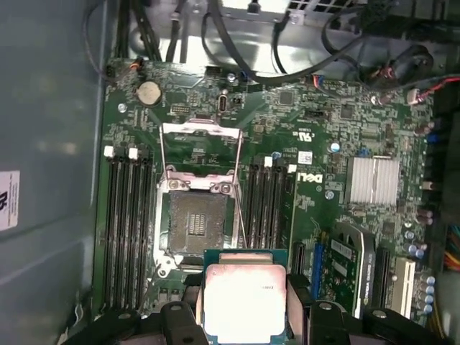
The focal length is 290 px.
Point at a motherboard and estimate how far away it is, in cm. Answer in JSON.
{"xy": [218, 161], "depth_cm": 26.2}
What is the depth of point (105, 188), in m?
0.26
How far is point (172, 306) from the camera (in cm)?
10.6
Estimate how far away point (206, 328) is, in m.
0.14
